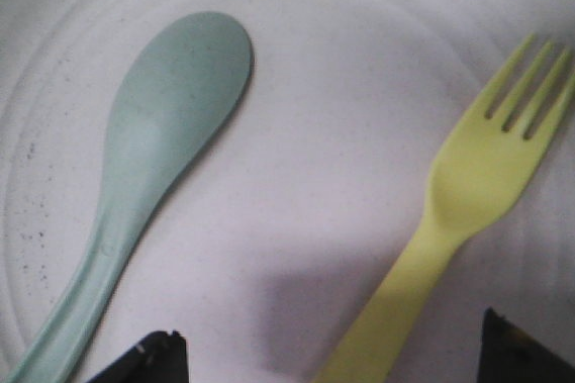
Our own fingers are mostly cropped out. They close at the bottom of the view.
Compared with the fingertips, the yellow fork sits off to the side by 0.04 m right.
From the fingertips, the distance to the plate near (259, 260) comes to 0.05 m.
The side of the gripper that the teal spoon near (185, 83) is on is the left.
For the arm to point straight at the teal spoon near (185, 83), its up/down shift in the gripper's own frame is 0.06 m up.
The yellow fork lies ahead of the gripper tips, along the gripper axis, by 0.04 m.
